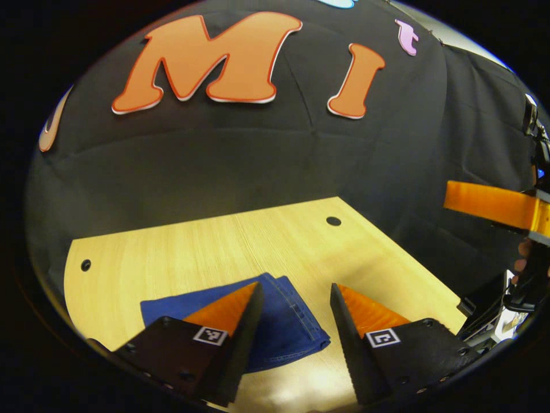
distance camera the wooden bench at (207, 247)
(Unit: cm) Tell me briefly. From the lens, the wooden bench at (207, 247) is about 52.0 cm away.
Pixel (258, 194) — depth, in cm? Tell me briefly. Pixel (258, 194) lies at roughly 61.4 cm from the camera.
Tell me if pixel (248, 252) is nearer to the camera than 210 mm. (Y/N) N
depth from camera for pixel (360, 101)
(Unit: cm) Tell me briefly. The distance between the lens and pixel (360, 101) is 40.4 cm.
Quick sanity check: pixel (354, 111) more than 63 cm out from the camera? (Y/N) N
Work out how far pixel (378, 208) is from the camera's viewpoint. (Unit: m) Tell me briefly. Pixel (378, 208) appears at a camera distance of 0.720 m.
